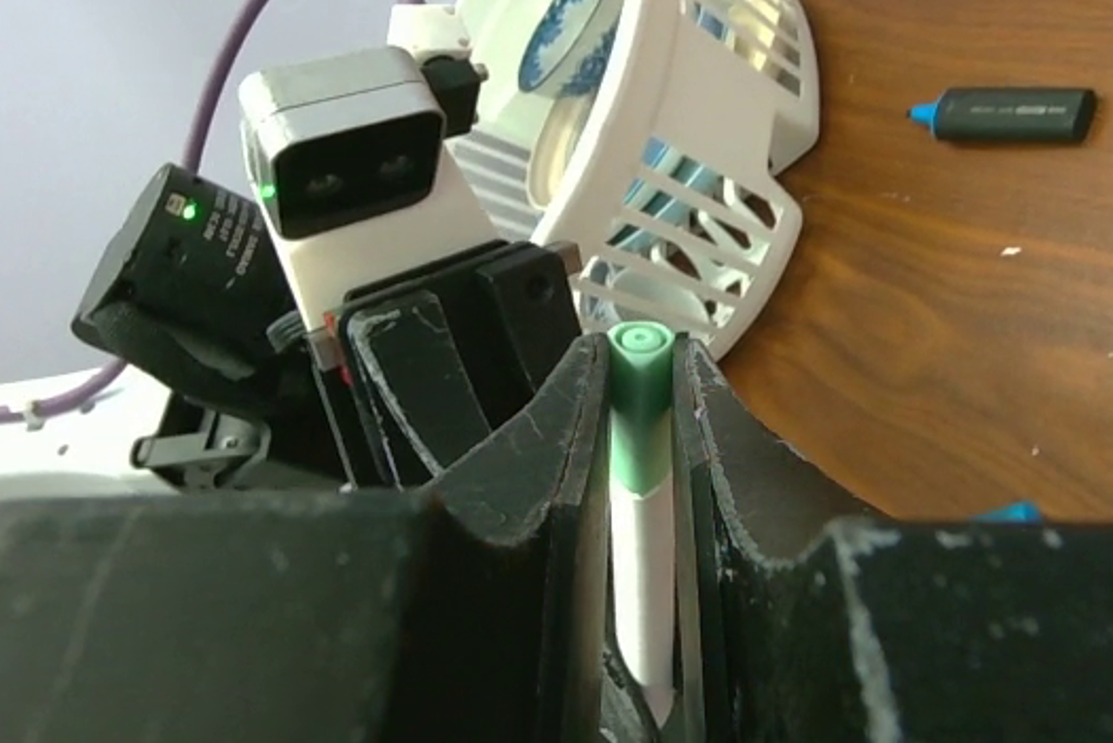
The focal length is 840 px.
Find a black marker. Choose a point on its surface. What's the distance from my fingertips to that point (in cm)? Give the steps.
Where the fingertips would meet: pixel (641, 357), depth: about 14.9 cm
Black marker: pixel (968, 115), depth: about 38.9 cm
Forward = object depth - fingertip depth = 38.9 - 14.9 = 24.0 cm
Right of the fingertips: about 15.1 cm
Down from the fingertips: about -8.4 cm
Total distance = sqrt(forward^2 + right^2 + down^2) = sqrt(24.0^2 + 15.1^2 + (-8.4)^2) = 29.6 cm
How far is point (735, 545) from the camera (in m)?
0.062
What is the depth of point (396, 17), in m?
0.225
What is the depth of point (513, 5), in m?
0.711
